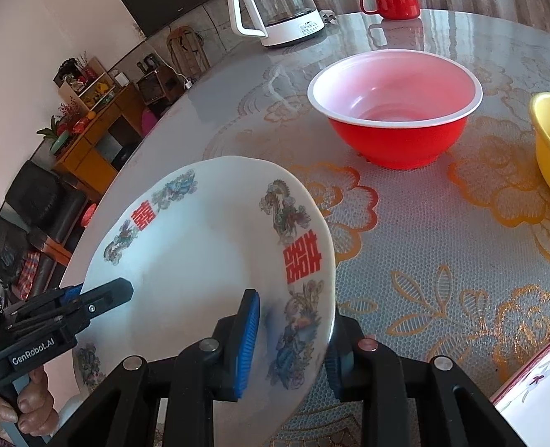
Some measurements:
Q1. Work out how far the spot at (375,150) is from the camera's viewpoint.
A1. 14.1 cm

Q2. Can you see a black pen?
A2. no

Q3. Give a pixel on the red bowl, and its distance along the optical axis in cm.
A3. (395,138), 12.0 cm

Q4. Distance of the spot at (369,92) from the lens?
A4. 17.2 cm

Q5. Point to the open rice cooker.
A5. no open rice cooker in view

